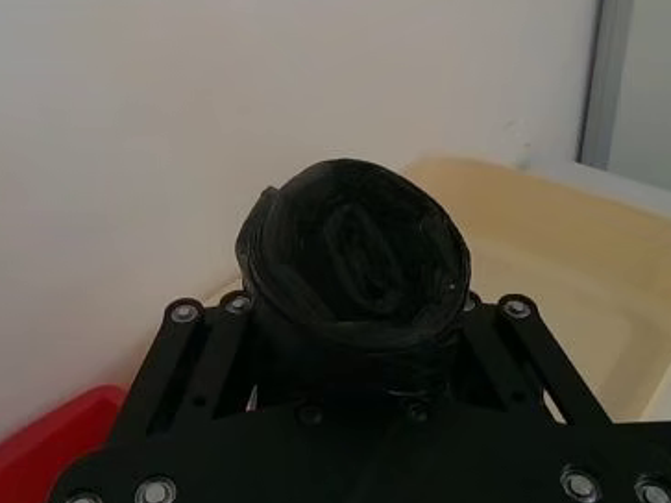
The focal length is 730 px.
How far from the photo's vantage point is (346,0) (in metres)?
0.486

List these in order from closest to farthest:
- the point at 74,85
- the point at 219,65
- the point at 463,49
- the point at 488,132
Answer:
the point at 74,85 → the point at 219,65 → the point at 463,49 → the point at 488,132

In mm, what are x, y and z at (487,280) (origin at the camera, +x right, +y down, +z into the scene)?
(131, 24, 640)

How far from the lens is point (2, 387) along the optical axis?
1.265 ft

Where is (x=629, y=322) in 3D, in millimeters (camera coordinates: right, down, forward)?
(231, 55, 582)

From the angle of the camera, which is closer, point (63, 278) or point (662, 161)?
point (63, 278)

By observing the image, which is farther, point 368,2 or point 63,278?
point 368,2

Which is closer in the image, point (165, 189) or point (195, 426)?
point (195, 426)

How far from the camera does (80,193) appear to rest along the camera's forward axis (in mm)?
381

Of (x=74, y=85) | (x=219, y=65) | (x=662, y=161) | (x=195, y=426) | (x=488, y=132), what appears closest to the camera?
(x=195, y=426)

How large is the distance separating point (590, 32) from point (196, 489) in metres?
0.825

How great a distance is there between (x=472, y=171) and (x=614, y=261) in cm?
14.6

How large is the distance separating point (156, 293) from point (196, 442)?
12.96 inches

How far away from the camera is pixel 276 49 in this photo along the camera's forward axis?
45.2cm

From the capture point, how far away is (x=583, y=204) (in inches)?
24.13

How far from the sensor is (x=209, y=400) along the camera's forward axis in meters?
0.143

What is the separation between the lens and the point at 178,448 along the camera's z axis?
0.133 m

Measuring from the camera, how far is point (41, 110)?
34.5 centimetres

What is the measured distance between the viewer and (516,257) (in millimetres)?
660

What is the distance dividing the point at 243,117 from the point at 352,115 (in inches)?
4.46

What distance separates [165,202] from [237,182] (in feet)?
0.194

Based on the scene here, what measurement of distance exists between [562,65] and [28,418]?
654mm

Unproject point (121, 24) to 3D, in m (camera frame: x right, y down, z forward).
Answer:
(-0.110, -0.116, 0.360)
